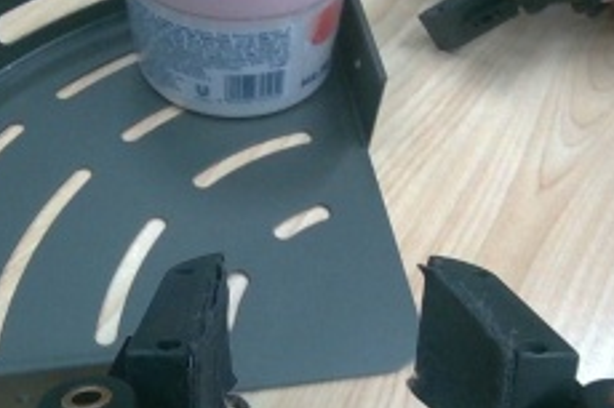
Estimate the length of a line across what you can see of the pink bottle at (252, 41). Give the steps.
Physical size ≈ 8.2 cm
Edges: (134, 41), (332, 41)
Size in the image = 332 − 134 = 198 px
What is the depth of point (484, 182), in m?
0.247
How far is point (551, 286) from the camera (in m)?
0.223
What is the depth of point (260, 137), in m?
0.252
